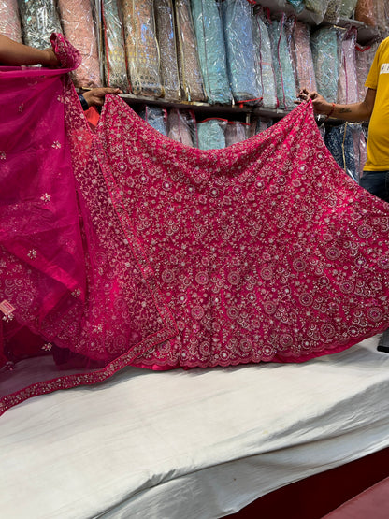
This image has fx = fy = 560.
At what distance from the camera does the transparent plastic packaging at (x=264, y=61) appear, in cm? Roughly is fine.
roughly 253 cm
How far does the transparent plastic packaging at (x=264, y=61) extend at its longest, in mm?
roughly 450 mm
